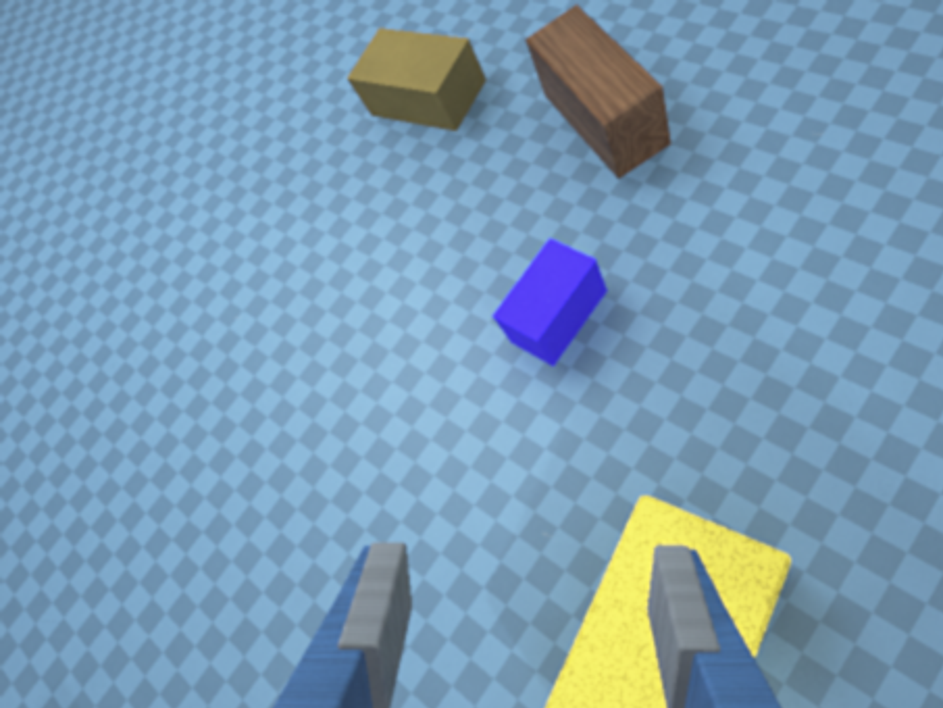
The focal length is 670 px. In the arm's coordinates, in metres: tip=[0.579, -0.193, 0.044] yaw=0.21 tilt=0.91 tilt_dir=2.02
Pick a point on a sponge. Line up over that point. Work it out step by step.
Sponge: at (621, 654)
Spot straight below the gripper: (611, 615)
Gap right in the image ≈ 0.003 m
Gap up in the image ≈ -0.014 m
Image right, in the arm's axes = (cos(yaw), sin(yaw)) = (cos(0.21), sin(0.21)) = (0.978, 0.208)
Image up, in the arm's axes = (-sin(yaw), cos(yaw)) = (-0.208, 0.978)
Move = gap right × image right + gap up × image up = 0.003 × (0.978, 0.208) + (-0.014) × (-0.208, 0.978) = (0.006, -0.013) m
Target = tip + move = (0.579, -0.193) + (0.006, -0.013) = (0.585, -0.206) m
Length of the move = √(0.006² + (-0.013)²) = 0.014 m
Lined up to begin with (within 0.02 m)? 0.014 < 0.02, so yes
